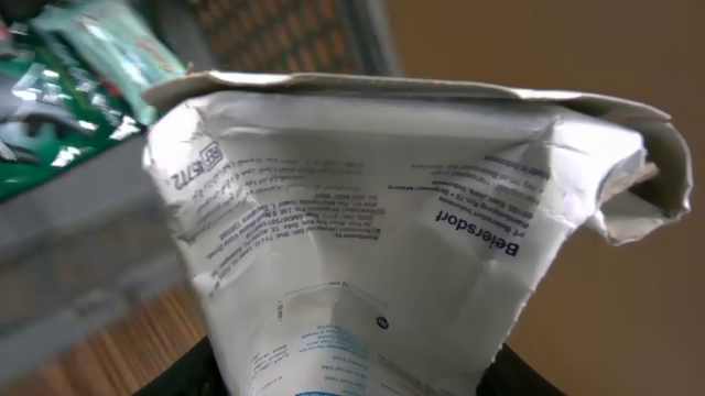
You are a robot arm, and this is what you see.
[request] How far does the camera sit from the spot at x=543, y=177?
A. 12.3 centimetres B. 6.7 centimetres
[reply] B. 6.7 centimetres
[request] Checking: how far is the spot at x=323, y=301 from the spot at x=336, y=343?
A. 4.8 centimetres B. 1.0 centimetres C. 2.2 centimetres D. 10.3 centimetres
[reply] B. 1.0 centimetres
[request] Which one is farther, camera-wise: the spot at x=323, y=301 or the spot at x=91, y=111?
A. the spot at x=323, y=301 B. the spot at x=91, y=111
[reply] B. the spot at x=91, y=111
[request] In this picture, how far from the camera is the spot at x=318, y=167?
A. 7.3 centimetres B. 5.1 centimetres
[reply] A. 7.3 centimetres
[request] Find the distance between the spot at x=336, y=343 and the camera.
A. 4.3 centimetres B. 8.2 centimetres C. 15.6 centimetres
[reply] B. 8.2 centimetres
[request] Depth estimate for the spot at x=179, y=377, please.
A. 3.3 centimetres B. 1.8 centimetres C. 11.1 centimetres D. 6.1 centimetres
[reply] D. 6.1 centimetres
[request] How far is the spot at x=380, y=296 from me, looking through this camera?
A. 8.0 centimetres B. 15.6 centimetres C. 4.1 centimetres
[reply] A. 8.0 centimetres
